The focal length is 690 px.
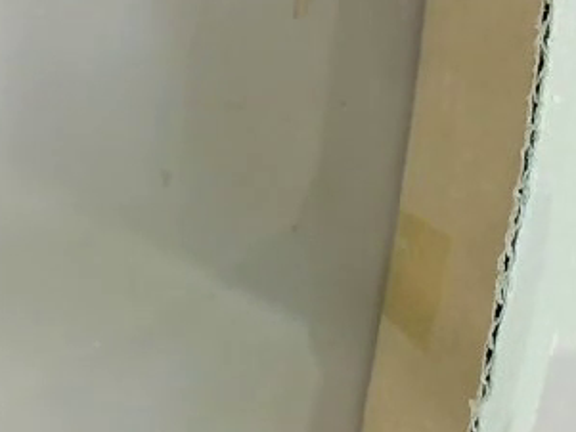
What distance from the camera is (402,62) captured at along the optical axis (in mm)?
279

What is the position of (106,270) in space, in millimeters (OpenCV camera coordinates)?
(-70, 20, 257)

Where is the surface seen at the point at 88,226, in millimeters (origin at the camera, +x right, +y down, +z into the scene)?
(-74, 3, 251)

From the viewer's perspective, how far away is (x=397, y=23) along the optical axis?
0.900 ft

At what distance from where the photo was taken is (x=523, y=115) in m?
0.215

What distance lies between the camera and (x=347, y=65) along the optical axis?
0.271 m

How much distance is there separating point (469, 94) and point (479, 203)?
0.040 metres

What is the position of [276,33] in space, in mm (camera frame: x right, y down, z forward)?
(-4, -70, 258)

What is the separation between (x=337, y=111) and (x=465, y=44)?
0.058 meters

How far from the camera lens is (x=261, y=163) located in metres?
0.269

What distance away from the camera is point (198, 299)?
10.77 inches

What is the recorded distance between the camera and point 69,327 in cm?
25.8

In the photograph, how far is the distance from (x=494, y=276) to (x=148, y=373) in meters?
0.143

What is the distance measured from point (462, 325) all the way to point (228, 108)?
119mm

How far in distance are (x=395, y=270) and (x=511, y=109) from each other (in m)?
0.097

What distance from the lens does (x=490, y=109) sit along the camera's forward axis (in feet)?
0.762

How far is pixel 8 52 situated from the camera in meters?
0.226

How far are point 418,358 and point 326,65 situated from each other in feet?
0.403
